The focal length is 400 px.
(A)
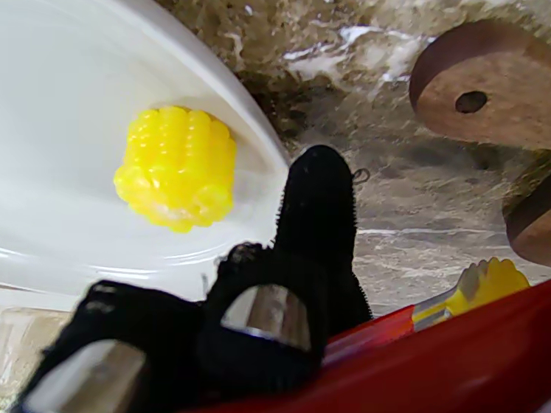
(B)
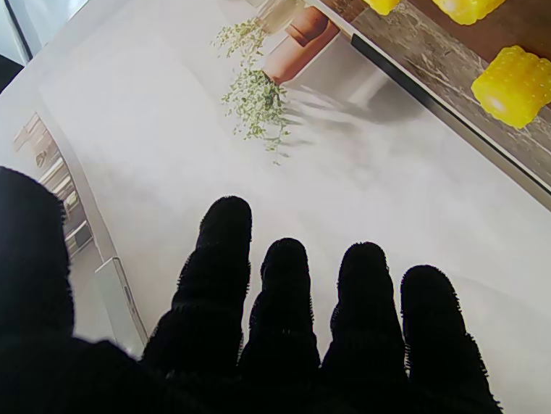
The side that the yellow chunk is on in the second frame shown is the right.
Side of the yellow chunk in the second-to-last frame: left.
